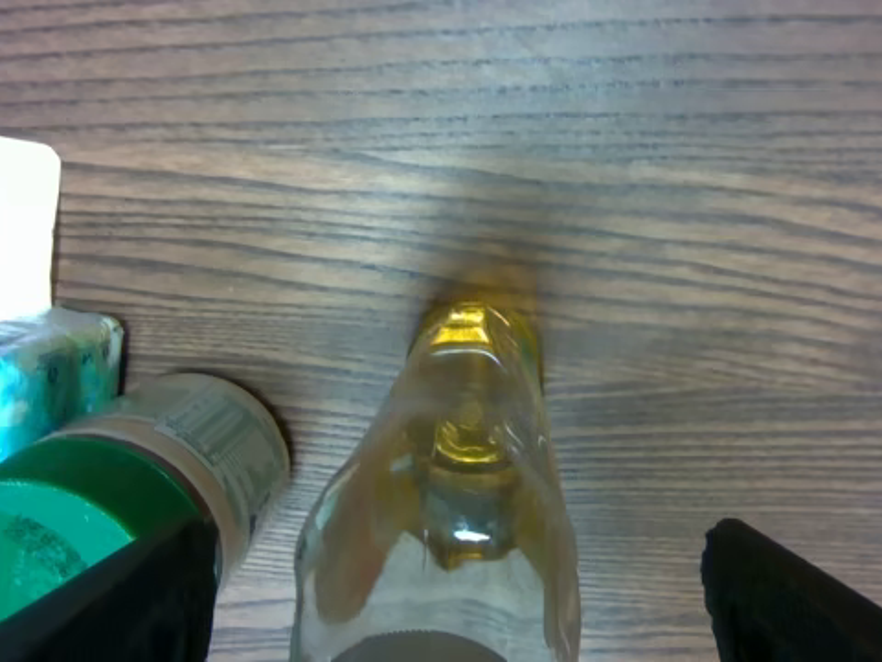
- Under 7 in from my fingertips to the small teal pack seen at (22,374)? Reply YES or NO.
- YES.
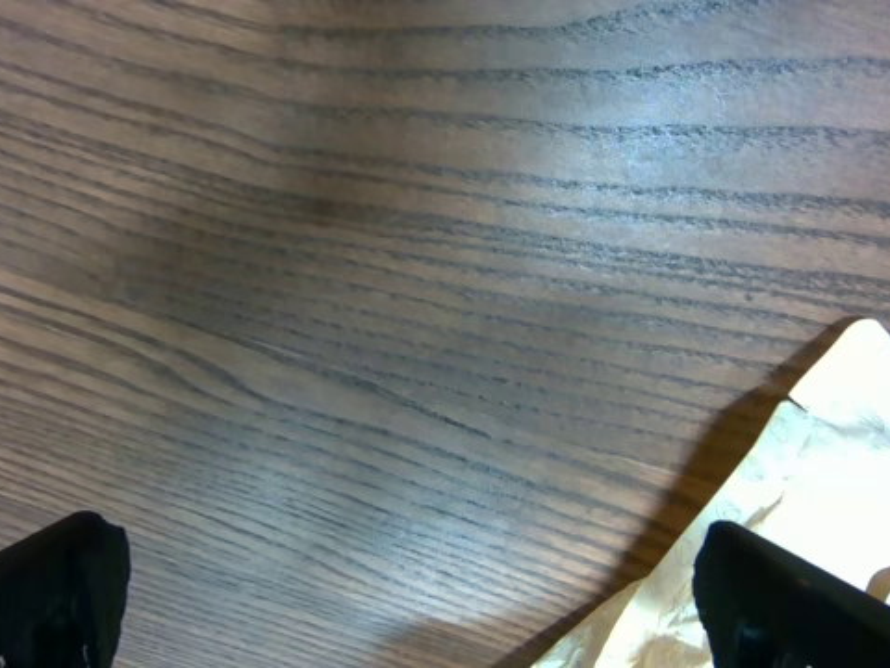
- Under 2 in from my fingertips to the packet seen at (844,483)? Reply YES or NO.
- NO.
